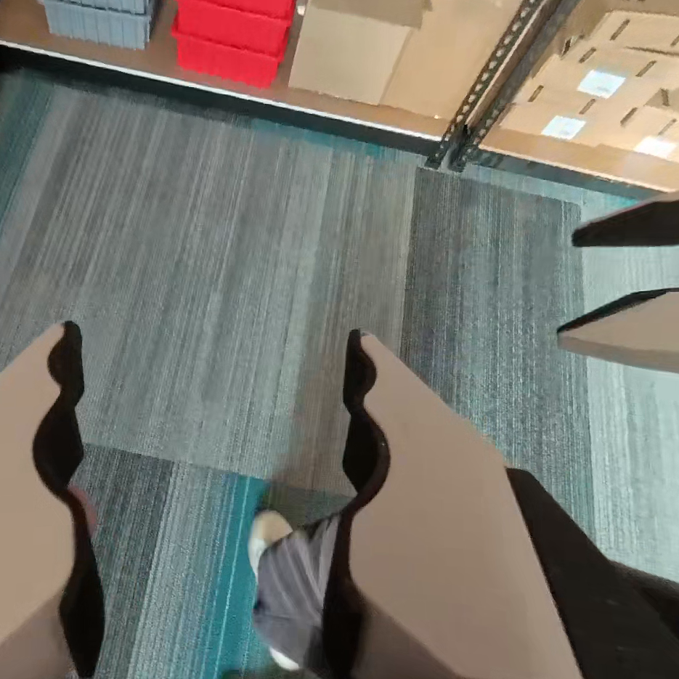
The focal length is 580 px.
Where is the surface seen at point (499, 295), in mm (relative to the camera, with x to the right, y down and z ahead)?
(374, -102, 1584)

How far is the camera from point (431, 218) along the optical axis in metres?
1.632

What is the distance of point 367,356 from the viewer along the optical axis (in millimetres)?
126

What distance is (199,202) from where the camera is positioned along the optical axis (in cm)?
145.7

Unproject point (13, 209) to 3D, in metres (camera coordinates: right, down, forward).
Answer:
(-0.785, -0.314, 1.302)

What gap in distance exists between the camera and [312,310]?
1.416m

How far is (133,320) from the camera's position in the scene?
1273 mm

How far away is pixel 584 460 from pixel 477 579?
4.869 feet

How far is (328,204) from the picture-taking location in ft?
5.126

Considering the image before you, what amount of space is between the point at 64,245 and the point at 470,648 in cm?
143.0

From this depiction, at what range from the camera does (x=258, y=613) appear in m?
0.870

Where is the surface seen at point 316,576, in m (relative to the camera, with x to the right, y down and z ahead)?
(-0.033, 0.283, 0.682)

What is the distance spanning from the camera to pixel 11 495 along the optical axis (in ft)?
0.247

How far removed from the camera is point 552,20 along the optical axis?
1349 millimetres
